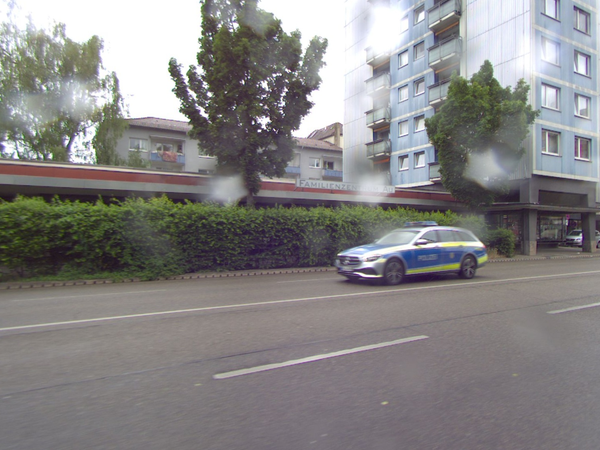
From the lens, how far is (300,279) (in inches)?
439

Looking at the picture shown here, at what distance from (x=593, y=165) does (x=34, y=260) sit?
32.3 meters

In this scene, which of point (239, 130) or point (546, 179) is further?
point (546, 179)

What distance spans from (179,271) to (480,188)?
16.8m

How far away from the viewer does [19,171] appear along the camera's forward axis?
15.1m

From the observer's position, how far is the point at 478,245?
12.0 meters

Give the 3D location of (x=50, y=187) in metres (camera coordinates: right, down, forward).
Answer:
(-8.92, -1.30, 14.21)

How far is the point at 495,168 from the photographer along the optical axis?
72.3 ft

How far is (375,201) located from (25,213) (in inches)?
622

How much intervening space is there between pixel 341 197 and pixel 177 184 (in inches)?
309

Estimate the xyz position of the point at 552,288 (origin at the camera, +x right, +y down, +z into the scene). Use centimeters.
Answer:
(579, 140, 916)

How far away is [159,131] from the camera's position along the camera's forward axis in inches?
1772

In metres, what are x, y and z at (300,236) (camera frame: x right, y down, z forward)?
(-0.01, 0.41, 15.53)

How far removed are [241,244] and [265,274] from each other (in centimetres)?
203

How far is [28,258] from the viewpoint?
1150 centimetres

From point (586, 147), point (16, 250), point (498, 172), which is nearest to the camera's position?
point (16, 250)

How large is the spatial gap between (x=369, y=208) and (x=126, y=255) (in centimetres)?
1072

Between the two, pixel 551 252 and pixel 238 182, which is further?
pixel 551 252

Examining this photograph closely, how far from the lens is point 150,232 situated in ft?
42.5

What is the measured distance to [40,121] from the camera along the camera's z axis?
2902 cm

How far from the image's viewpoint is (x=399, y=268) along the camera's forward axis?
10.5 metres

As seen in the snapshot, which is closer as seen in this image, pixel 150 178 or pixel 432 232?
pixel 432 232

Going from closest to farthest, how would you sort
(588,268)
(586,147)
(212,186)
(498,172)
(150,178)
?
(588,268) → (212,186) → (150,178) → (498,172) → (586,147)
